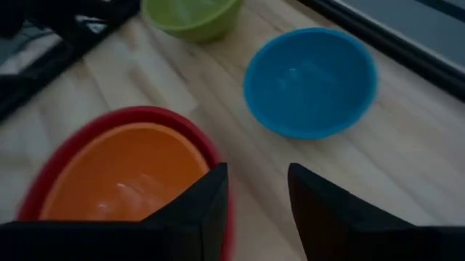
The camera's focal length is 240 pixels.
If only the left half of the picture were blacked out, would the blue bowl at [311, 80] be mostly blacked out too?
no

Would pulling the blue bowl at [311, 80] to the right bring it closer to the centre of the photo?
no

